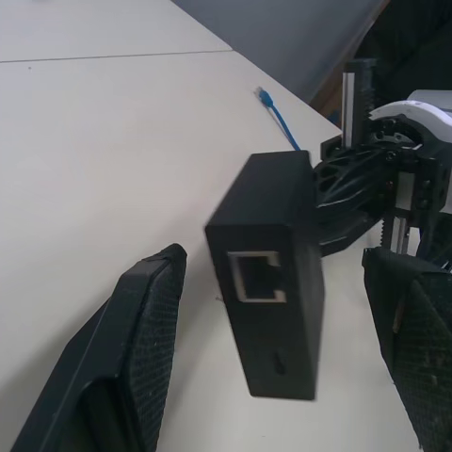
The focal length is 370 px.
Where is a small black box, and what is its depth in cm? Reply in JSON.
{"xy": [263, 231], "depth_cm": 7.9}
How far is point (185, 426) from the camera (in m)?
0.153
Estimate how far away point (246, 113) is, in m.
0.447
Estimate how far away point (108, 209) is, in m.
0.214
